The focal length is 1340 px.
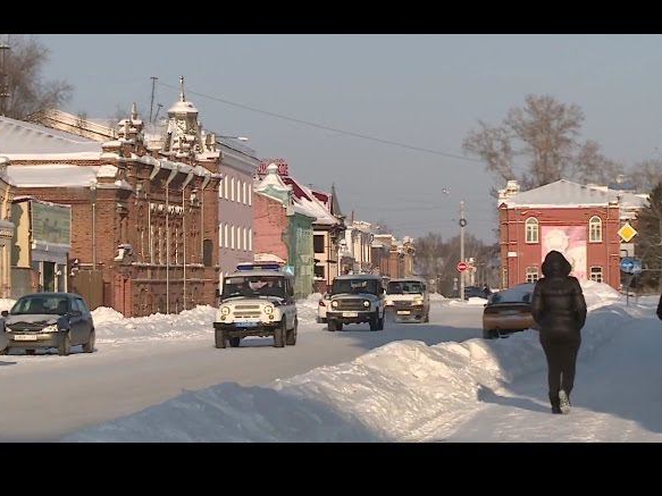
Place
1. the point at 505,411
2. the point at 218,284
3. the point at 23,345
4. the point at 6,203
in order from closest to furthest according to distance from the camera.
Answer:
the point at 505,411 < the point at 23,345 < the point at 6,203 < the point at 218,284

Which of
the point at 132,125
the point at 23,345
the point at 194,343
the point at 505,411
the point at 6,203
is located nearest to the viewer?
the point at 505,411

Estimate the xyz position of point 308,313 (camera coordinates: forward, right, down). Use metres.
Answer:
(73.34, -1.24, 3.61)

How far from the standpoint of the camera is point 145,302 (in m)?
65.4

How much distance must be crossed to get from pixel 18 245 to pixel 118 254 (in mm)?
7729

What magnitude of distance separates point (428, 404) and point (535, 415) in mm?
2146

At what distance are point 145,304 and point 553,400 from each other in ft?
162

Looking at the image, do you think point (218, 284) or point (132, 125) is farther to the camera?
point (218, 284)

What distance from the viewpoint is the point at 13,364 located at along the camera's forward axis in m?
31.4

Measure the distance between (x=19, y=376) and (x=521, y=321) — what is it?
17.1m

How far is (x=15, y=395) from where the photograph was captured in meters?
22.2

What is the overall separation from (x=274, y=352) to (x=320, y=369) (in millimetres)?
14721

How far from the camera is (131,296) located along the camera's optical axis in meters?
62.9

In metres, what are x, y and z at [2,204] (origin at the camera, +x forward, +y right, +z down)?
(54.04, -13.25, -1.74)

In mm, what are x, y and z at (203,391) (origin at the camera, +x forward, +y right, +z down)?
(15475, -1469, 1653)

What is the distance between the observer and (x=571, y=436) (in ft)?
48.7

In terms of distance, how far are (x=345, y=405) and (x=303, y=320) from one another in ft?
161

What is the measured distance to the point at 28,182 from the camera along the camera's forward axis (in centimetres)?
6425

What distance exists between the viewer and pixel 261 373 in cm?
2665

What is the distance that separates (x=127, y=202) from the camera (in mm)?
64561

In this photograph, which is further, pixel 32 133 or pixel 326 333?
pixel 32 133

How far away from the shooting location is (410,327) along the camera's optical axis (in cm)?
5390

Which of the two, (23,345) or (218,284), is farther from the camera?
(218,284)
